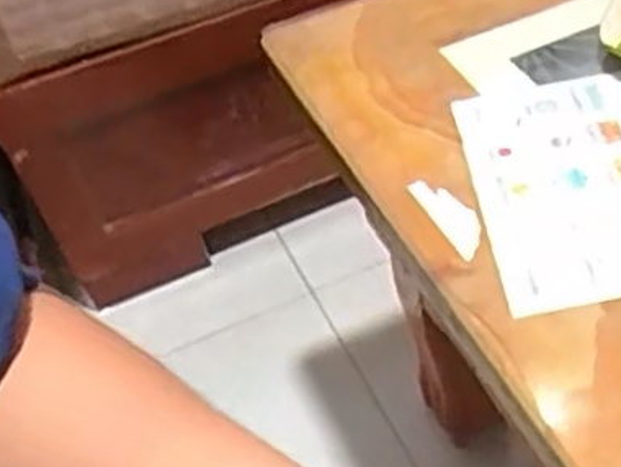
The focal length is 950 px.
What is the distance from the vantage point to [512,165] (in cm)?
61.1

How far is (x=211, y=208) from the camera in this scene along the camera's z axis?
4.334 feet

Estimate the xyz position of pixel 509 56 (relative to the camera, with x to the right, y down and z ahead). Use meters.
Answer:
(0.145, -0.129, 0.697)

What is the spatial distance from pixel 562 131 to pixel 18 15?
802 millimetres

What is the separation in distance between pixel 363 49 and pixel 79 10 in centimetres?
56.3

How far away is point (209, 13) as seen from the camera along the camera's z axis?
3.867 feet

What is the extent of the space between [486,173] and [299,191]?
0.687 metres

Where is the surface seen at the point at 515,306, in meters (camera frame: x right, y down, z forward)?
(0.115, 0.040, 0.524)

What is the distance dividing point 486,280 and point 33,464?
34.8 cm

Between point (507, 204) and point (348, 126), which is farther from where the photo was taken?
point (348, 126)

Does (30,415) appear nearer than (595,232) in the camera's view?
Yes

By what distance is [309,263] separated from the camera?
1340 millimetres

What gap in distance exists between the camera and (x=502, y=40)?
0.711 m

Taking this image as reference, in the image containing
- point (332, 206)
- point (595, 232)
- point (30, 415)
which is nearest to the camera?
point (30, 415)

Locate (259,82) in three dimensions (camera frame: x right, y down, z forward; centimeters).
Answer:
(-5.7, -17.9, 119.6)

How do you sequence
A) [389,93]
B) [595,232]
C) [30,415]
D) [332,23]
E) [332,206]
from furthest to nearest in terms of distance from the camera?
[332,206], [332,23], [389,93], [595,232], [30,415]

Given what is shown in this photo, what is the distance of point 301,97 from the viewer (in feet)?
2.312

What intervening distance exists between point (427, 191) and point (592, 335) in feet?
0.516

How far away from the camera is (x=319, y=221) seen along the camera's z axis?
1.305m

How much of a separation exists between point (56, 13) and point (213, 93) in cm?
19.4

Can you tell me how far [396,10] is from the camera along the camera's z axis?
30.82 inches

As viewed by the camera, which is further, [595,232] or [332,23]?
[332,23]

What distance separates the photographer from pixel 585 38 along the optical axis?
2.263 feet
